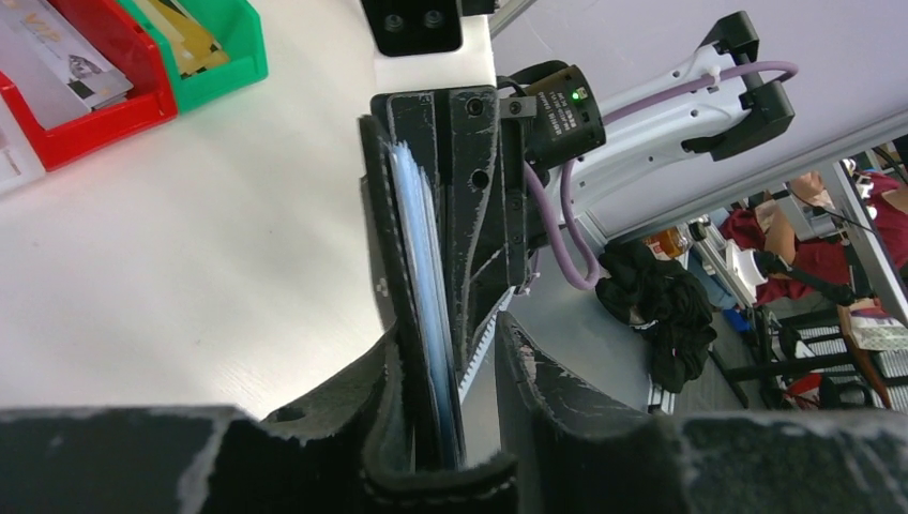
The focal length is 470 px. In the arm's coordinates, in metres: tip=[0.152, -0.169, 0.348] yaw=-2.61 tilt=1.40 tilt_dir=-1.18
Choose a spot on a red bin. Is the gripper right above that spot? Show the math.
Red bin: at (137, 58)
Spot straight below the gripper: (202, 424)
Offset right in the picture ~ -0.129 m
Offset up in the picture ~ 0.284 m
Picture right, in the arm's axes = (cos(yaw), sin(yaw)) = (cos(-2.61), sin(-2.61)) = (-0.862, -0.507)
Picture up, in the arm's axes = (-sin(yaw), cos(yaw)) = (0.507, -0.862)
Move = offset right * picture right + offset up * picture up = -0.129 * (-0.862, -0.507) + 0.284 * (0.507, -0.862) = (0.255, -0.179) m
New position = tip + move = (0.152, -0.169) + (0.255, -0.179) = (0.407, -0.348) m
Length of the move = sqrt(0.255**2 + (-0.179)**2) = 0.312 m
Lined up (within 0.02 m)? 0.312 >= 0.02, so no
